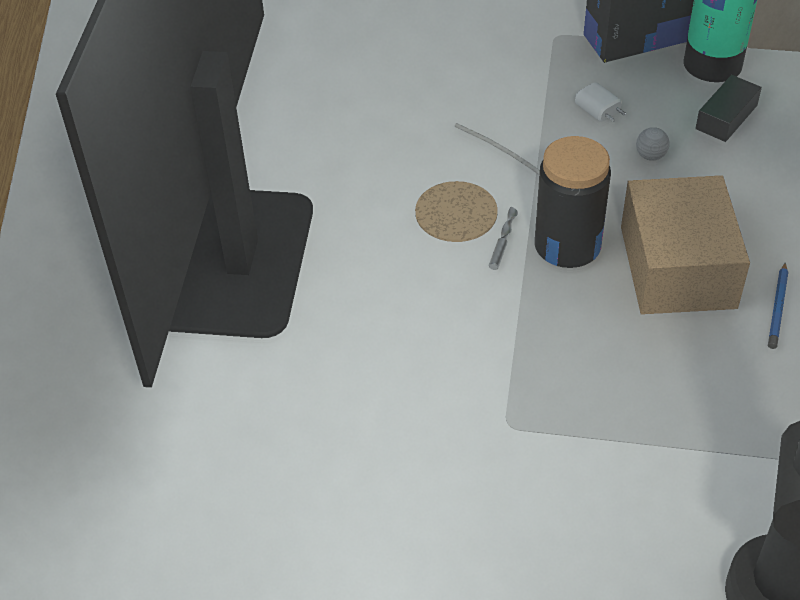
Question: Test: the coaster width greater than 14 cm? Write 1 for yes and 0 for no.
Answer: 0

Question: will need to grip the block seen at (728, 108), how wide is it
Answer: 5 cm.

